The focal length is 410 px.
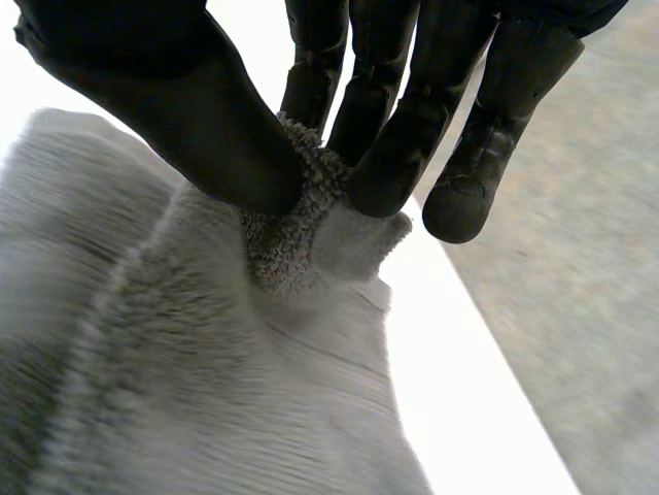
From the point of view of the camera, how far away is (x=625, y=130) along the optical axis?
56.0cm

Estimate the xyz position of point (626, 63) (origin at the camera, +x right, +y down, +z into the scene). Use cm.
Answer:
(43.9, -26.3, 58.6)

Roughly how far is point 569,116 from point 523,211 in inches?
6.43

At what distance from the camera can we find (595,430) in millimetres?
485

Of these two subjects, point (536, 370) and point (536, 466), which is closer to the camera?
point (536, 466)

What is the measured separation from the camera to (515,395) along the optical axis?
20.21 inches

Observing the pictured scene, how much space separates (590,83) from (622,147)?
0.412 ft

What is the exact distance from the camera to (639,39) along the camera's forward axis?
0.58m

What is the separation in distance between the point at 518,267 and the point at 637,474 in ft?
0.91

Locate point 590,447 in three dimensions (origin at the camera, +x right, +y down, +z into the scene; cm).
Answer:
(31.9, 24.5, 48.4)

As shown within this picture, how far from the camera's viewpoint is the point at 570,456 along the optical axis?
0.49 meters

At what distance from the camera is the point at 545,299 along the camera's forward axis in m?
0.57

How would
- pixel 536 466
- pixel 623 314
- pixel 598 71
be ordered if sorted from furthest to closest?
pixel 598 71, pixel 623 314, pixel 536 466

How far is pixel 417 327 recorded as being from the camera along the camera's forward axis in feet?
1.30

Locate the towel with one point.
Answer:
[206,393]

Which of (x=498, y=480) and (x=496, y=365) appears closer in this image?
(x=498, y=480)

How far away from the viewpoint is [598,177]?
56.6 cm

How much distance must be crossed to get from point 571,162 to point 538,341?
0.881 ft
